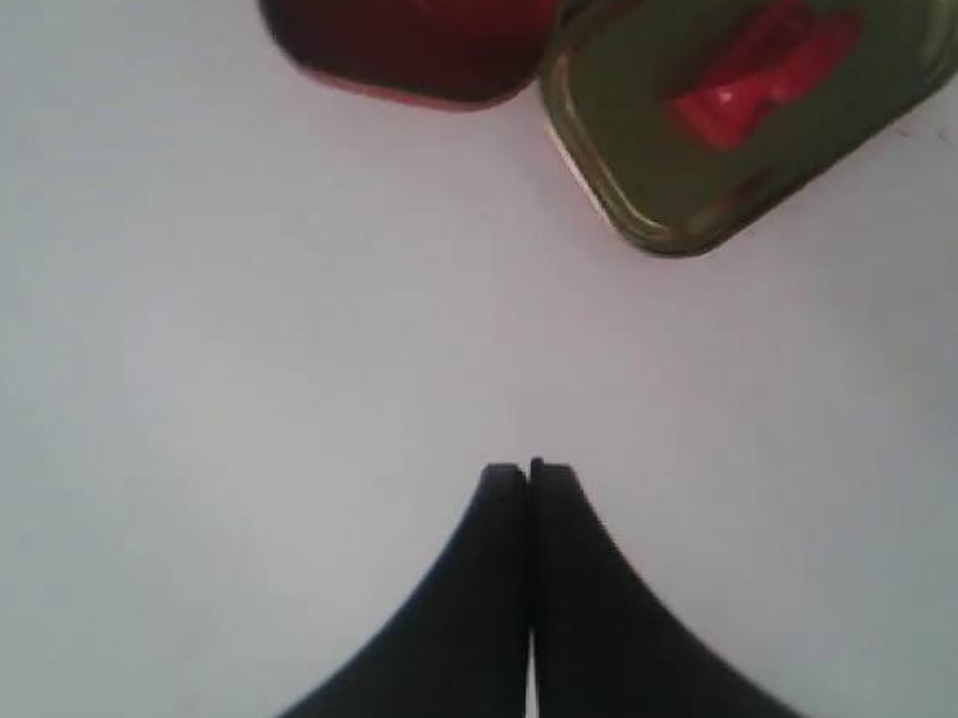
- Are my finger tips less than 0.4 meters off from the gold tin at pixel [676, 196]? (yes/no)
- yes
